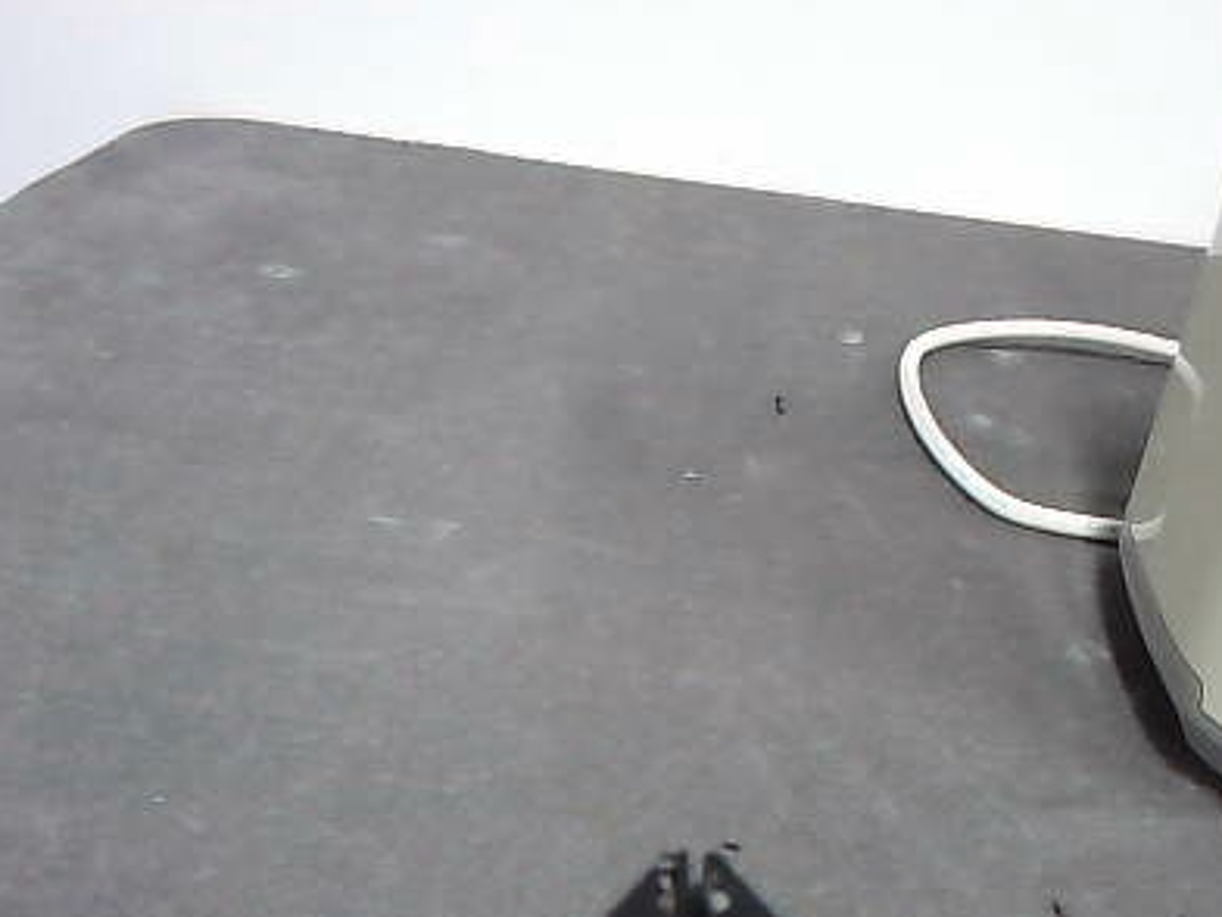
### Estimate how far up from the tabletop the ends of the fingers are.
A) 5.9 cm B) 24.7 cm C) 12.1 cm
C

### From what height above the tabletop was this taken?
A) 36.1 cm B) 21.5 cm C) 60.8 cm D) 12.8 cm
B

